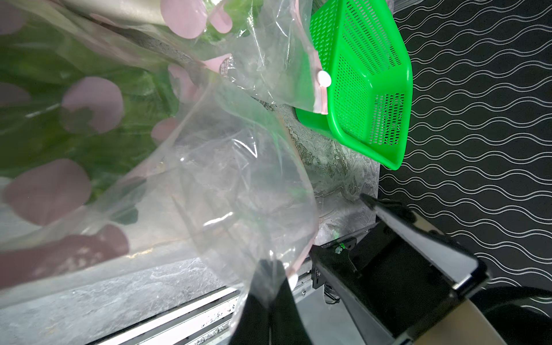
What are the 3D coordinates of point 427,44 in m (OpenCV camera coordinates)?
(0.510, -0.361, 0.629)

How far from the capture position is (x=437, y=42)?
612mm

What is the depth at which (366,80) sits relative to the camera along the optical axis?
1.763ft

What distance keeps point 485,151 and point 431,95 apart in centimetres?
20.8

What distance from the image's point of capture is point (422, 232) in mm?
153

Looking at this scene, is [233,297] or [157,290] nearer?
[157,290]

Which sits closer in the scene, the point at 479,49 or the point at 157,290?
the point at 157,290

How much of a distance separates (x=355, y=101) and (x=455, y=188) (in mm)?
380

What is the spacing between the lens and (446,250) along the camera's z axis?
0.144 meters

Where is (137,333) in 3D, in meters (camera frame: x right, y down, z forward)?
(-0.146, 0.174, 0.210)

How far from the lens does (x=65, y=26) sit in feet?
0.433

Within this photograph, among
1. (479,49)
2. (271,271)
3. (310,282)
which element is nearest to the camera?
(271,271)

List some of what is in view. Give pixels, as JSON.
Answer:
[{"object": "zip-top bag", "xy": [223, 179]}]

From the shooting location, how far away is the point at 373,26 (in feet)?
1.275

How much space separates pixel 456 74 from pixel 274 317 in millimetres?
799

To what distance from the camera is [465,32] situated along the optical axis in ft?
1.847

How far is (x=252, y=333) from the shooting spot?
57 millimetres

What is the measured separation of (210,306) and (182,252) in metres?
0.095
